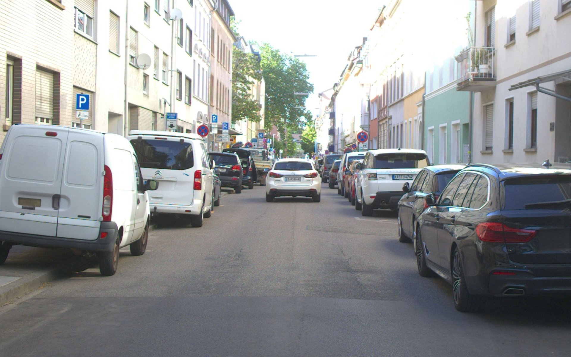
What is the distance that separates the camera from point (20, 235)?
12247 millimetres

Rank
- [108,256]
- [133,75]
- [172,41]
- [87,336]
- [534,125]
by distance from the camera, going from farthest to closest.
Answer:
[172,41]
[133,75]
[534,125]
[108,256]
[87,336]

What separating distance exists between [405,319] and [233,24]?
230 ft

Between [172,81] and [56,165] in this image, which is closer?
[56,165]

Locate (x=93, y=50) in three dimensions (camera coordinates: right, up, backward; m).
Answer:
(-5.47, 3.56, -29.24)

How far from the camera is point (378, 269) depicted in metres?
13.8

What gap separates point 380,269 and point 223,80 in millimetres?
59684

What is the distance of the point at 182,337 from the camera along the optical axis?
8.61 m

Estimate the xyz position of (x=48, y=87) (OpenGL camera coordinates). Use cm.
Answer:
(-551, 203, -2386)

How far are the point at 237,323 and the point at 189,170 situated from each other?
11933 mm

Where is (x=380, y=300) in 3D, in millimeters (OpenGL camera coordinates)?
(1050, -1349, -10995)

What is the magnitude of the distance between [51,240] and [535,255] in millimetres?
5845

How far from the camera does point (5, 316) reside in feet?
31.9

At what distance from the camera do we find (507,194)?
9563 mm

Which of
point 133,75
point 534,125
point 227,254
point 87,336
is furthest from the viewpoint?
point 133,75

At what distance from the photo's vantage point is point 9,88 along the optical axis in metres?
20.2

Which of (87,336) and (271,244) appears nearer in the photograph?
(87,336)

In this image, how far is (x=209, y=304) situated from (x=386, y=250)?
271 inches

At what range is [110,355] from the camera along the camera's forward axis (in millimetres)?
7904

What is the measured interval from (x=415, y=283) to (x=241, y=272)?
226cm

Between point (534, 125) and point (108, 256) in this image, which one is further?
point (534, 125)

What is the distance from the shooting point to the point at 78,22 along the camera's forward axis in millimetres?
26183

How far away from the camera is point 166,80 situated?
4407 centimetres
